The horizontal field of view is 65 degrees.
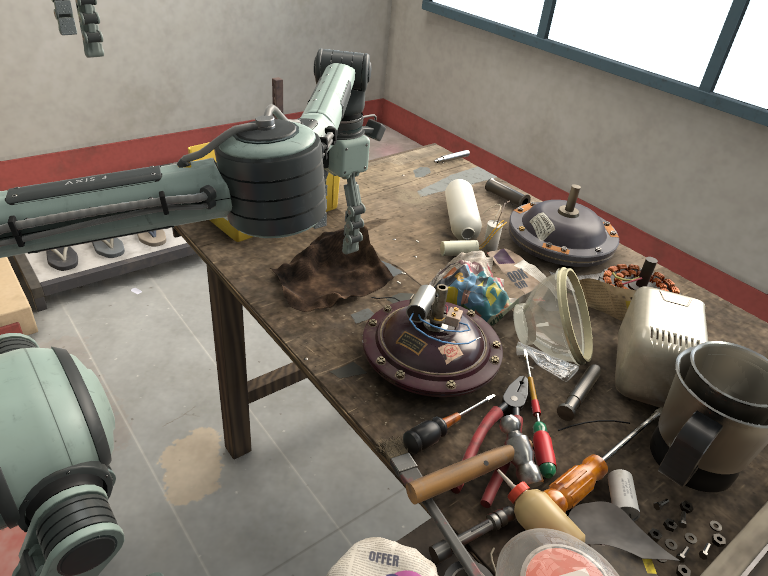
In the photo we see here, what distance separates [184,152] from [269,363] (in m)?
1.458

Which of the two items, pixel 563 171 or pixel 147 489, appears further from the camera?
pixel 563 171

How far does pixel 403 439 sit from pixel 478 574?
0.181 m

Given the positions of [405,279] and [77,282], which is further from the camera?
[77,282]

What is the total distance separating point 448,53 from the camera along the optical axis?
9.402 feet

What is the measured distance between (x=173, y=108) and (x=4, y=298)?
1246 millimetres

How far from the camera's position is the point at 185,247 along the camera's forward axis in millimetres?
2056

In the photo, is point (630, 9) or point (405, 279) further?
point (630, 9)

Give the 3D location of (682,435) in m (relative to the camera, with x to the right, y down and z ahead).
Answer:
(0.313, 0.154, 0.628)

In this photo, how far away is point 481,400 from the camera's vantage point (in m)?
0.791

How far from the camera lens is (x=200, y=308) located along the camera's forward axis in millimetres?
1933

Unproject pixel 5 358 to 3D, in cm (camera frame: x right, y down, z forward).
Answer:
(-53.8, 10.0, 85.2)

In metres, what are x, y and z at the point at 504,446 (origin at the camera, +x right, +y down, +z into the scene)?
(0.138, 0.182, 0.686)

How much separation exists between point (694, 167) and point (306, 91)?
1836 mm

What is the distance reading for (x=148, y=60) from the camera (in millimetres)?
2485

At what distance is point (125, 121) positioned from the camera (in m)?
2.554

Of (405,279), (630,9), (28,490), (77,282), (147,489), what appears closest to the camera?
(28,490)

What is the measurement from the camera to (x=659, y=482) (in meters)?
0.707

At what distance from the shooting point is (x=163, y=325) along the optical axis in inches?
72.86

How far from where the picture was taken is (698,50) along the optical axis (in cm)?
196.9

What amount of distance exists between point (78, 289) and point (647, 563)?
1877 mm

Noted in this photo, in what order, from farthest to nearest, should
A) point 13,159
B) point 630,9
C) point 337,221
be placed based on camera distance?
point 13,159 > point 630,9 > point 337,221

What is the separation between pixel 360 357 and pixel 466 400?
0.158 metres
